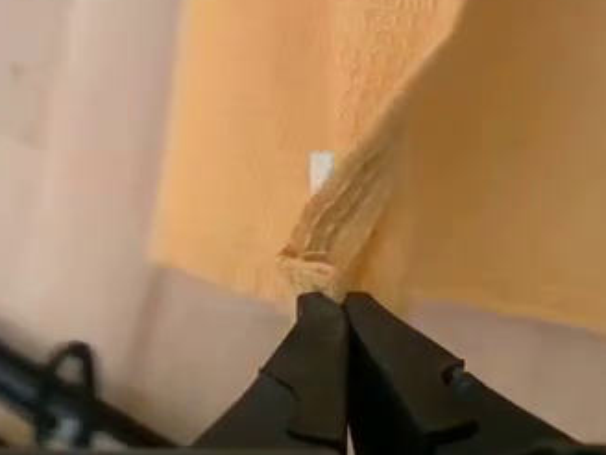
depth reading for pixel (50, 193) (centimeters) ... 30.9
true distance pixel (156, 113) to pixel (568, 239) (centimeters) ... 18.2
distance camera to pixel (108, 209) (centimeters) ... 29.2
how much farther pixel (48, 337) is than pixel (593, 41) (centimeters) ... 11.9
